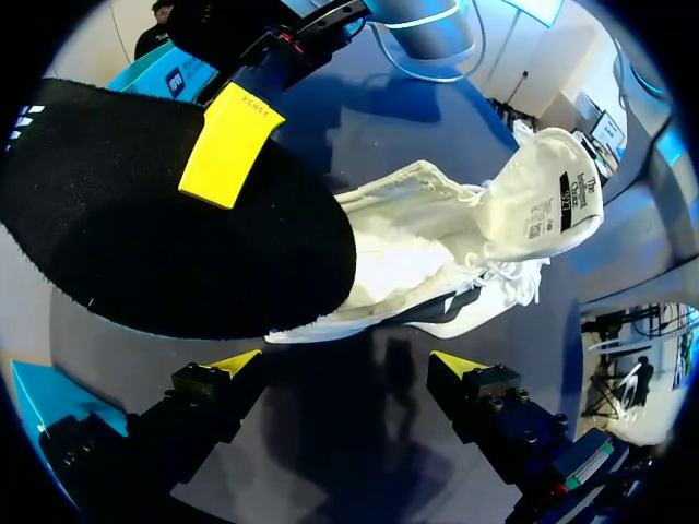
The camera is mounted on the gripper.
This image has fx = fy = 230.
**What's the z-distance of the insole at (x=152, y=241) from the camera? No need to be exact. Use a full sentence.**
The insole at (x=152, y=241) appears at a camera distance of 2 inches.

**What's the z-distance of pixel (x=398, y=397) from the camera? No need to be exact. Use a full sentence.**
Pixel (x=398, y=397) appears at a camera distance of 7 inches.

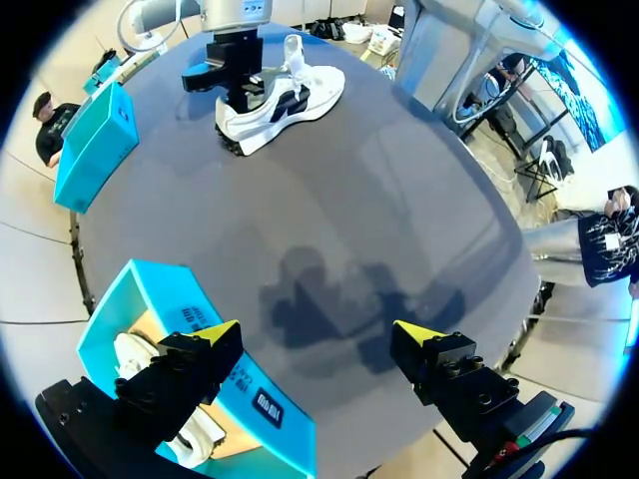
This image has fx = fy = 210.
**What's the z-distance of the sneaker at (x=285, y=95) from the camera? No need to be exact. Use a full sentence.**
The sneaker at (x=285, y=95) appears at a camera distance of 12 inches.

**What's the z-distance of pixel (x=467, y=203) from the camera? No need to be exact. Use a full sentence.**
Pixel (x=467, y=203) appears at a camera distance of 14 inches.

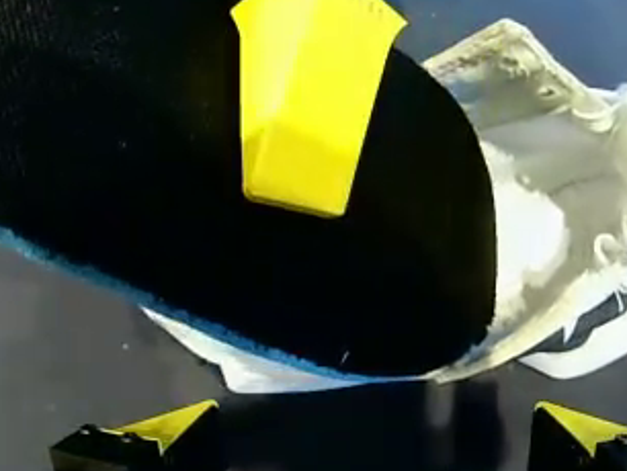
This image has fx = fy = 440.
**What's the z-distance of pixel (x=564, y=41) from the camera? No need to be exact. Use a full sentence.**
Pixel (x=564, y=41) appears at a camera distance of 10 inches.

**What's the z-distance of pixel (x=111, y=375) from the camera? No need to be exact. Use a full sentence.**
Pixel (x=111, y=375) appears at a camera distance of 8 inches.

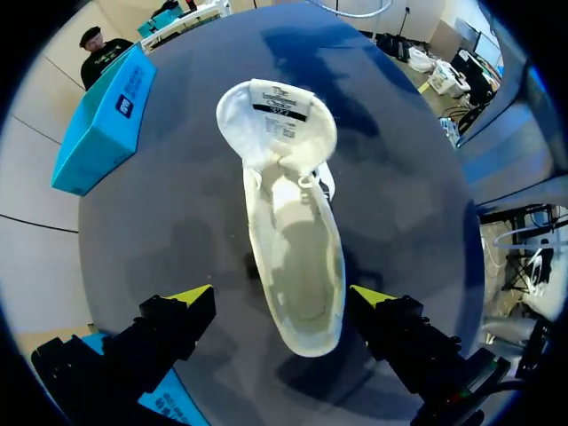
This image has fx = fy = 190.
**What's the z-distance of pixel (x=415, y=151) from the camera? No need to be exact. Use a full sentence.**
Pixel (x=415, y=151) appears at a camera distance of 10 inches.

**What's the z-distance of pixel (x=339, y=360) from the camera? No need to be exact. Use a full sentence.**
Pixel (x=339, y=360) appears at a camera distance of 8 inches.

